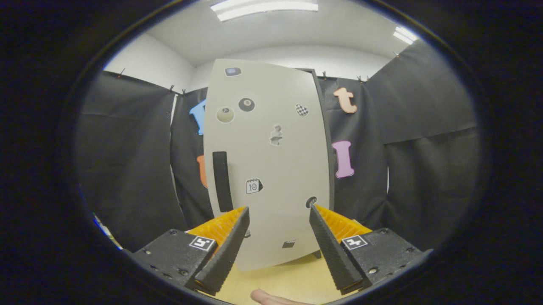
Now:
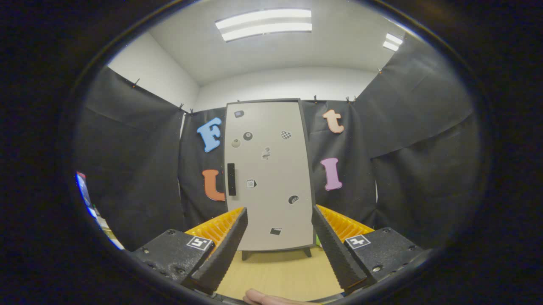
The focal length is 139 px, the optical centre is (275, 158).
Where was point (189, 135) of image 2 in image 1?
[181, 117]
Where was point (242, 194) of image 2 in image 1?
[240, 186]
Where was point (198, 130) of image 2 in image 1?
[191, 111]
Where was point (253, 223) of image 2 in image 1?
[254, 219]
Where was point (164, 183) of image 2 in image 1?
[158, 171]
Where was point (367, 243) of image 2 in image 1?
on the gripper
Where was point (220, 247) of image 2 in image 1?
on the gripper
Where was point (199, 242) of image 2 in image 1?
on the gripper
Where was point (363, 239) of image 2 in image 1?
on the gripper
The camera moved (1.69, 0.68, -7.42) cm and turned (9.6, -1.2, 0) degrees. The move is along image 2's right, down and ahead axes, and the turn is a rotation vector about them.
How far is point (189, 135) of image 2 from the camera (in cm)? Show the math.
In image 1: (181, 117)
Lens distortion: too large to triangulate
Depth ≈ 102.1 cm
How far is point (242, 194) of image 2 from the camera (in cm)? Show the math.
In image 1: (240, 186)
Lens distortion: too large to triangulate
Depth ≈ 33.9 cm
